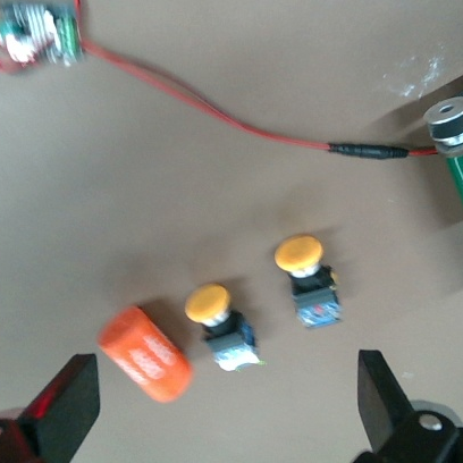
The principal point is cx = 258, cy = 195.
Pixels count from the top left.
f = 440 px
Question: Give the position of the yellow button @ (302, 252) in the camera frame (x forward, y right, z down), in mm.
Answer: (353, 35, 46)

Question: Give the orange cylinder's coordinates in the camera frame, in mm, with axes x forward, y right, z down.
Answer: (374, -109, 122)

